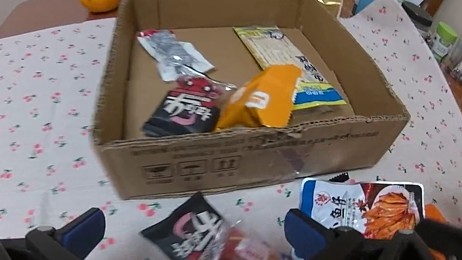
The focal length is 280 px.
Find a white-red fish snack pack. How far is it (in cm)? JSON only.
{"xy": [366, 206], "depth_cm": 19.9}
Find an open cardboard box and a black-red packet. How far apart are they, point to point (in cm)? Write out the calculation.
Open cardboard box: at (251, 155), depth ≈ 19.8 cm
Black-red packet: at (187, 111), depth ≈ 24.8 cm
Gap across the image ≈ 6.0 cm
Depth gap = 24.8 − 19.8 = 5.0 cm
Total distance = √(gap across the image² + depth gap²) = √(6.0² + 5.0²) = 7.8 cm
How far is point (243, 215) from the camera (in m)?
0.23
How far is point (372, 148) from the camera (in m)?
0.22
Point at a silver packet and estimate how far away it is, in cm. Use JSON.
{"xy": [171, 54], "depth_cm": 30.6}
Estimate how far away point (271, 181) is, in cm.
23.6
